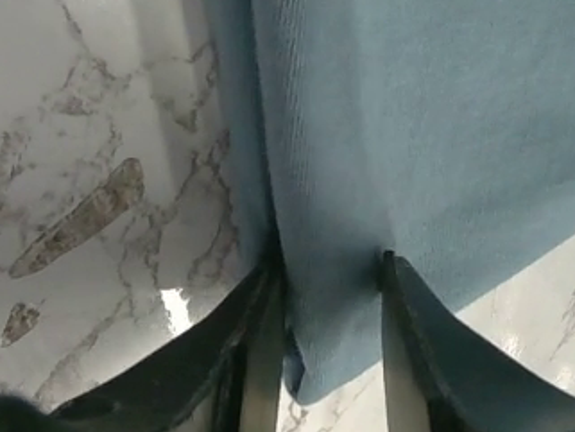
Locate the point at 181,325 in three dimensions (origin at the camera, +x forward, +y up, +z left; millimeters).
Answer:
(147, -22, 22)

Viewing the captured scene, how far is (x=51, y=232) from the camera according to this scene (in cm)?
11.6

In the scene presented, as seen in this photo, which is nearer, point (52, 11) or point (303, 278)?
point (52, 11)

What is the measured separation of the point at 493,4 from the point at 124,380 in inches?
4.22

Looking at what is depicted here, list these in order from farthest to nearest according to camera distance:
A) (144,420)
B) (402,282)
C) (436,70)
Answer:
(436,70), (402,282), (144,420)

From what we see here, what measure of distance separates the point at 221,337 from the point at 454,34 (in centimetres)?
8.2

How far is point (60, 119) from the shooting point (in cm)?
10.6

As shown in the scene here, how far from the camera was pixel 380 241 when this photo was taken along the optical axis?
0.515 ft

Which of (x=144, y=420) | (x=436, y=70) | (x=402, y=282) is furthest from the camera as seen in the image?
(x=436, y=70)

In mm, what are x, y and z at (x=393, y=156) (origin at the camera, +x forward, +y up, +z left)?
(147, 13, -22)

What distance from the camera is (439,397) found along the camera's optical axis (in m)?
0.077

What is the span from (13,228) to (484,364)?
2.88 inches

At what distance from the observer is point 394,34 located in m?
0.132

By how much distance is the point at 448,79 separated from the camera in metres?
0.148

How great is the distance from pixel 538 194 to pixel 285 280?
3.51 inches

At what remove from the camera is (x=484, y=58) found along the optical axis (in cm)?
15.1

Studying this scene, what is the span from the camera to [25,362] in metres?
0.128

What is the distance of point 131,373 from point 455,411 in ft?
0.131

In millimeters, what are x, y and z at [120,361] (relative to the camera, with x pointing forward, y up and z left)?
(143, -29, 33)

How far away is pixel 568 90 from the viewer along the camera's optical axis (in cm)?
17.7

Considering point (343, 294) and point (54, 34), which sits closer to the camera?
point (54, 34)

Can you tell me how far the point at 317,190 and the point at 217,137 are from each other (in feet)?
0.076

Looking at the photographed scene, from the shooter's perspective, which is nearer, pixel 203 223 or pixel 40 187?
pixel 40 187
